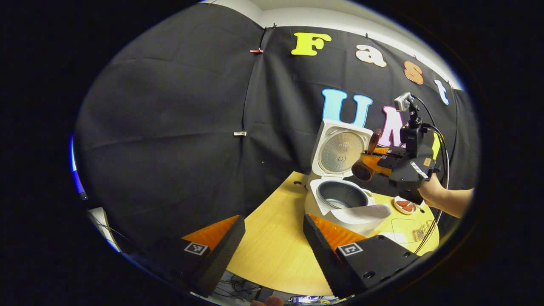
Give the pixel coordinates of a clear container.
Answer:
(401, 228)

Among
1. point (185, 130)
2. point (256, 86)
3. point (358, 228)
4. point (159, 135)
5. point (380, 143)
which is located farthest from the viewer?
point (256, 86)

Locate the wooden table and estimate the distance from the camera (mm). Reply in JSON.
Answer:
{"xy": [276, 229], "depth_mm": 415}

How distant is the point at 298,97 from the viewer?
0.809 metres

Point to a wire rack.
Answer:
[421, 233]

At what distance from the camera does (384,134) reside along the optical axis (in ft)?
2.113

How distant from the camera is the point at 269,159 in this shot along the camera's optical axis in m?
1.011

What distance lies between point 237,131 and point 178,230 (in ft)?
2.780

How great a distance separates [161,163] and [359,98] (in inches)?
45.47

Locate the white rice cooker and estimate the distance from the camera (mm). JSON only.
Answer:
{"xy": [323, 203], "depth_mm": 384}

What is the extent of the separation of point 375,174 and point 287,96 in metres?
0.832

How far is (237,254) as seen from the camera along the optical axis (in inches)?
11.24

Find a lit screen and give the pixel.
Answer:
(75, 178)

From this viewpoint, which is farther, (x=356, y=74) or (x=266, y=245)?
(x=356, y=74)

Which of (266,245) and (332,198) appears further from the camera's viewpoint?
(332,198)

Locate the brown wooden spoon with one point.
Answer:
(362,171)

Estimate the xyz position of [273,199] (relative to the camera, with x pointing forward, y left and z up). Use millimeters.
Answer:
(610, 1, -226)

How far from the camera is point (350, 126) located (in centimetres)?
40.7

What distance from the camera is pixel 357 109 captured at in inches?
26.95

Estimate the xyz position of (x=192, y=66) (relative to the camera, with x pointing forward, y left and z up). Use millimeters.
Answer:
(425, 388, 497)

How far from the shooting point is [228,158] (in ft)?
2.855

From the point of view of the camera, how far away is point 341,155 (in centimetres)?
49.0

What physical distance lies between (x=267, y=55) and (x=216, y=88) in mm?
533
